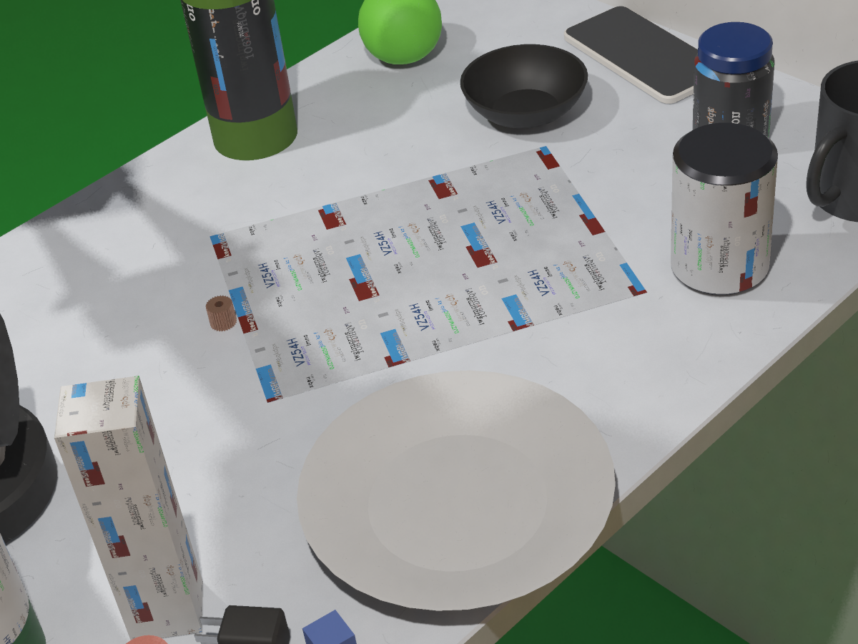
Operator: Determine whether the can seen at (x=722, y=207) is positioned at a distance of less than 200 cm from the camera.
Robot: Yes.
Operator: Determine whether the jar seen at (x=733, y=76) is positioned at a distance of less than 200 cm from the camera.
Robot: Yes.
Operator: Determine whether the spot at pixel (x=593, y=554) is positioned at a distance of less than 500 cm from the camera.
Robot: Yes.
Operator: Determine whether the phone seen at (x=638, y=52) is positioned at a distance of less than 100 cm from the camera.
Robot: No.
